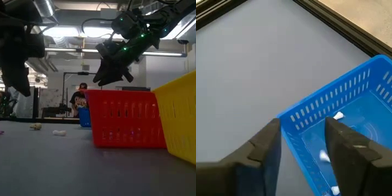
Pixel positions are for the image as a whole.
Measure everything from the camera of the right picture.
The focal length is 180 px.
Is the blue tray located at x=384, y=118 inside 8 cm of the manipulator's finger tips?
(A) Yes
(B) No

B

